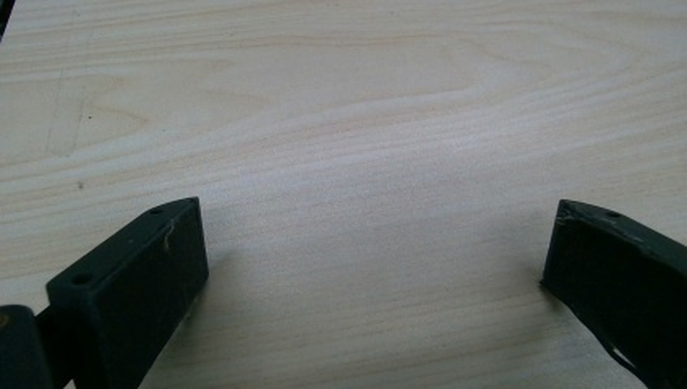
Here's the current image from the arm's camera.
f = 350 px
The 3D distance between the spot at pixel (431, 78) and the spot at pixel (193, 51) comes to 11 centimeters.
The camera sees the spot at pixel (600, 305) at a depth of 8 centimeters.
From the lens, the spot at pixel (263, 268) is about 12 centimeters away.
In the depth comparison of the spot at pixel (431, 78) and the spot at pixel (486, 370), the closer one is the spot at pixel (486, 370).
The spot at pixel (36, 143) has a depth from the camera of 14 centimeters.
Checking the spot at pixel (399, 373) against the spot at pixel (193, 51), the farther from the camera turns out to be the spot at pixel (193, 51).
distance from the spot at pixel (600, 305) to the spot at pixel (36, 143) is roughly 20 centimeters
